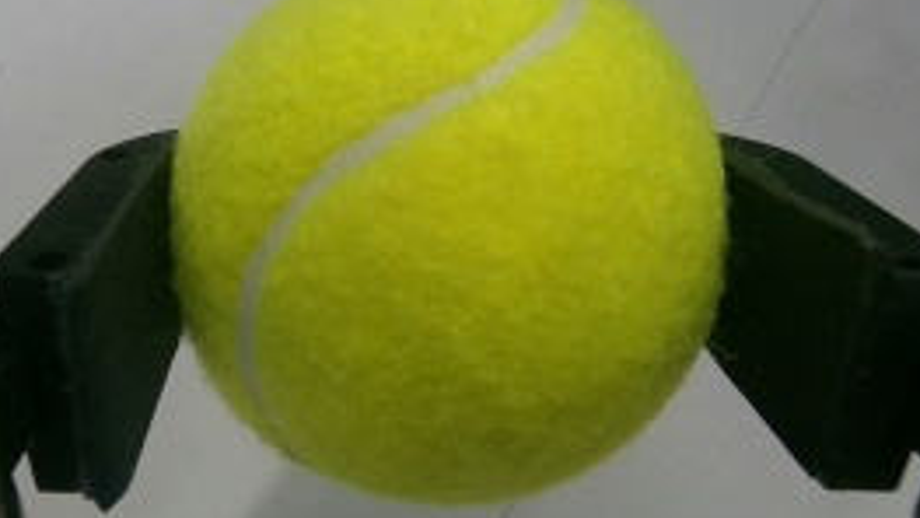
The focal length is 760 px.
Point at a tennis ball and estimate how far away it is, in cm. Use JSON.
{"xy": [446, 173], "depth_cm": 7.6}
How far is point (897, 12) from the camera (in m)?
0.316
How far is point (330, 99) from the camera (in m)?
0.080
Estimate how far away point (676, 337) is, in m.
0.086
